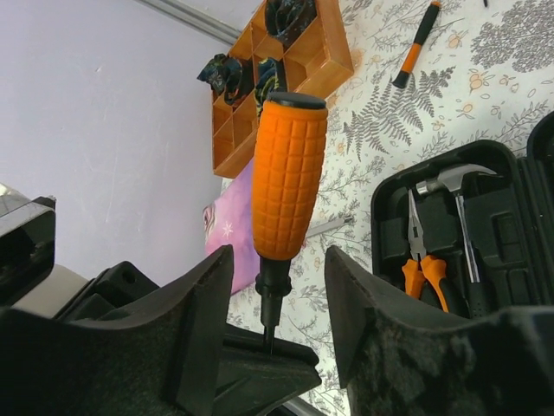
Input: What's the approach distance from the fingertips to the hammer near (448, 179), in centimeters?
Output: Still 14.0 centimeters.
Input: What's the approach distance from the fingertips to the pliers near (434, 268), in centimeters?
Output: Still 7.6 centimeters.
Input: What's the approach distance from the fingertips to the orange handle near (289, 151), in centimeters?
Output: Still 0.7 centimeters.
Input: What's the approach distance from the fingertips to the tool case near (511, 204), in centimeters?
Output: Still 9.1 centimeters.
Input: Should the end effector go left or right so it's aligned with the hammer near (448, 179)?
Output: The answer is right.
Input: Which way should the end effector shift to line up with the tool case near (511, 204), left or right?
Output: From what I can see, right.
